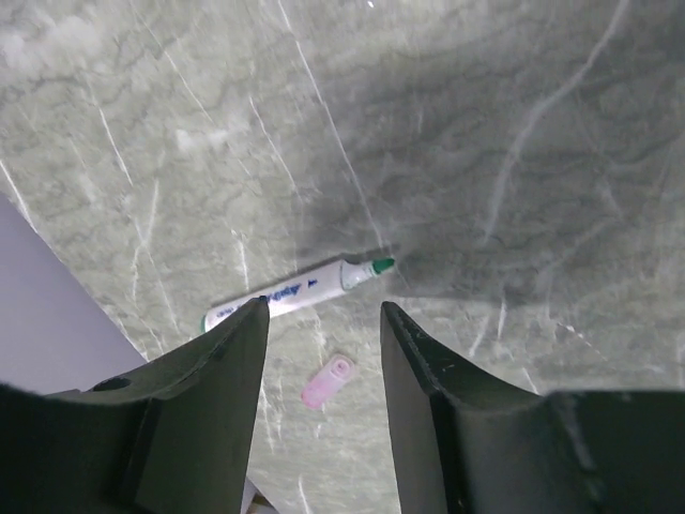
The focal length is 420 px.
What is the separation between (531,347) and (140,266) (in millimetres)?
180

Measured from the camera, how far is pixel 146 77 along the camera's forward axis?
0.448 ft

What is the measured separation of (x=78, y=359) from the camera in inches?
10.47

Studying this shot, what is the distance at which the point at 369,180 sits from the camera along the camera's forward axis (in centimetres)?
13.2

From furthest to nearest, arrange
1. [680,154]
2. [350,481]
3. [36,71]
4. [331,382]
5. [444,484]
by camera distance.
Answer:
[350,481] > [331,382] > [36,71] > [680,154] > [444,484]

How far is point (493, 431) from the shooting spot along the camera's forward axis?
47 mm

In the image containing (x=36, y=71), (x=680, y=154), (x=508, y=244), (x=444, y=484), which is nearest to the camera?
(x=444, y=484)

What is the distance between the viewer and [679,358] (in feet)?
0.44

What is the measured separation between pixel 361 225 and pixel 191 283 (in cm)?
10.0

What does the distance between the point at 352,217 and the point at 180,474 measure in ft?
0.31

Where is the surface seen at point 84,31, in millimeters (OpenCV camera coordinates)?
(-83, -74, 134)

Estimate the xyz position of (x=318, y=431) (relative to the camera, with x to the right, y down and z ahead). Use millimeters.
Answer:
(-14, 104, 253)

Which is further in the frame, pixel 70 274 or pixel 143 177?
pixel 70 274

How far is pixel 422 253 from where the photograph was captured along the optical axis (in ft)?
0.47

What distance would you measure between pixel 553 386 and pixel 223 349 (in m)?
0.13

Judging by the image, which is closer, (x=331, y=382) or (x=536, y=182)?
(x=536, y=182)

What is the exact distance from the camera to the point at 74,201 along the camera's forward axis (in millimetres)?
193

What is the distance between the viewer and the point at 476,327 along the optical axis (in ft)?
0.51

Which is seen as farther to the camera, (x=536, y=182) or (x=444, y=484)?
(x=536, y=182)

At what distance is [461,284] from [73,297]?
0.789 ft

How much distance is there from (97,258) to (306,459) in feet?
0.61

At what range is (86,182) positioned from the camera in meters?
0.18

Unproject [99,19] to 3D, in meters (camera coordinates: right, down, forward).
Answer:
(-0.075, -0.075, 0.129)
